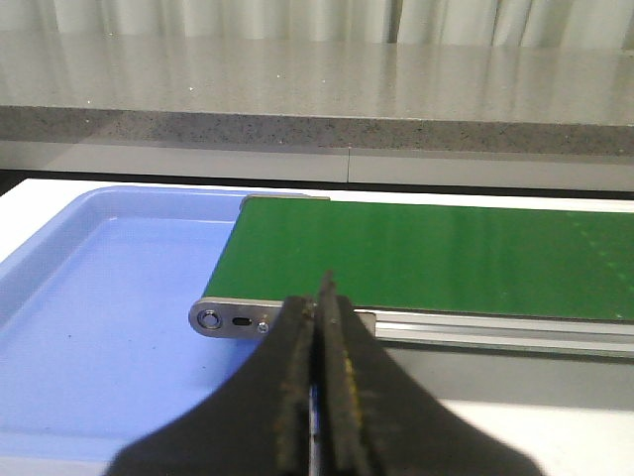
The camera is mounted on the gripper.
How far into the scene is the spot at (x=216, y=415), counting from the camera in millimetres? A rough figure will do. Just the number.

67

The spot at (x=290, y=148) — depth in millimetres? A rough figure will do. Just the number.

603

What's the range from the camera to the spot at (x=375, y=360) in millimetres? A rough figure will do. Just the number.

85

